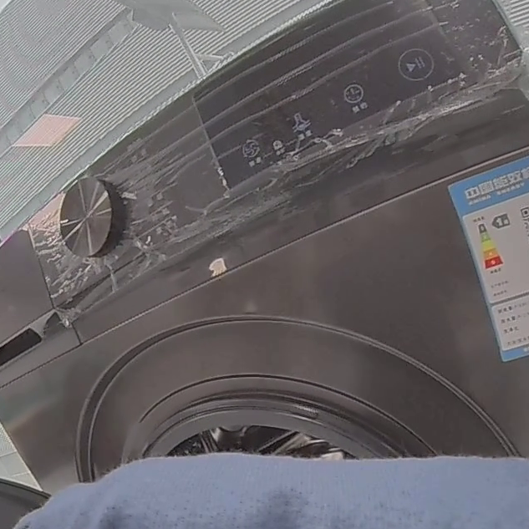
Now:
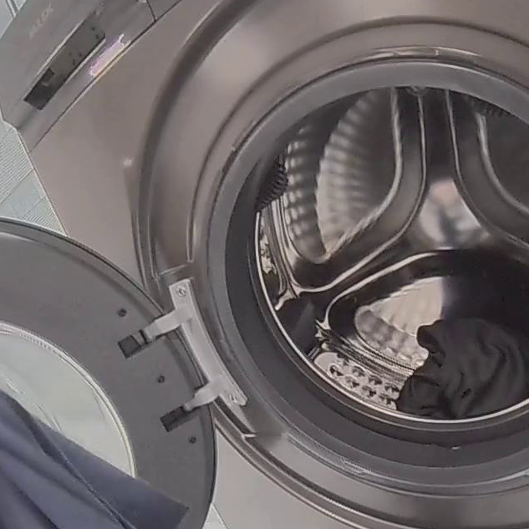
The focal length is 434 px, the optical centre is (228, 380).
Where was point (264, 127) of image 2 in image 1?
[169, 435]
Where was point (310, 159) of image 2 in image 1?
hidden
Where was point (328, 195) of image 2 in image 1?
hidden
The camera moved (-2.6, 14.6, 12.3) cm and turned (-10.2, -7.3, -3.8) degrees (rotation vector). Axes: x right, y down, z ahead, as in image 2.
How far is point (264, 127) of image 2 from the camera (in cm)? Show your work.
Match in image 1: (169, 435)
Lens distortion: too large to triangulate
Depth by eye ≈ 26.2 cm
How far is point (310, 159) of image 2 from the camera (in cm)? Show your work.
Match in image 1: hidden, so can't triangulate
Depth by eye ≈ 54.5 cm
